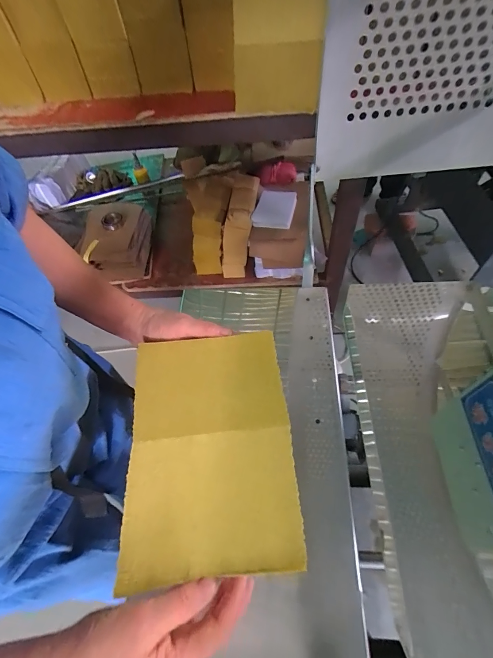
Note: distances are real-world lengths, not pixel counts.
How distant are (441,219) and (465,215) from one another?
0.10 m

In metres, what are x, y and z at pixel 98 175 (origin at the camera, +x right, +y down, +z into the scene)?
(-0.650, -0.678, 1.424)

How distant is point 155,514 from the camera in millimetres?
291

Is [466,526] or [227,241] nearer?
[466,526]

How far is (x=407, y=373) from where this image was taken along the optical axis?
1.05 m

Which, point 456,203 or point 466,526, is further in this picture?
point 456,203

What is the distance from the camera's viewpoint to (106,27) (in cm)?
63.2

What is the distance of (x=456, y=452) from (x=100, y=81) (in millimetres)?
1072

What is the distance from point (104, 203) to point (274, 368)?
1.25m

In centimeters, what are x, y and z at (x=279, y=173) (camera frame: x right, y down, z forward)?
(11.5, -53.9, 112.3)

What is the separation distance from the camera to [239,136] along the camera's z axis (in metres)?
0.70

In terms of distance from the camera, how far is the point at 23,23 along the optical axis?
2.106 ft

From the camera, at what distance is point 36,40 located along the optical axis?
2.172 feet

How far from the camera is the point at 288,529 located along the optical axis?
28.0 centimetres

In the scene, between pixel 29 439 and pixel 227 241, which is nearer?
pixel 29 439

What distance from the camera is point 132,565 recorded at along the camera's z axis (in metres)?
0.27

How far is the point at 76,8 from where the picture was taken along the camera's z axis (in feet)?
2.00

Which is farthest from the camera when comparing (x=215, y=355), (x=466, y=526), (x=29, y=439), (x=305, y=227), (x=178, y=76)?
(x=305, y=227)

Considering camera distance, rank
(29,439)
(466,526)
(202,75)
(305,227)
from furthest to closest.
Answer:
1. (305,227)
2. (202,75)
3. (466,526)
4. (29,439)

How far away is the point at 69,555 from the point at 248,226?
84.2 cm

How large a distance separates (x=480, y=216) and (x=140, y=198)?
1.49m

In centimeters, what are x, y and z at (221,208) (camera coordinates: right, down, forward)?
(-8.1, -38.8, 104.1)

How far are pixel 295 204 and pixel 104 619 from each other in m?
1.00
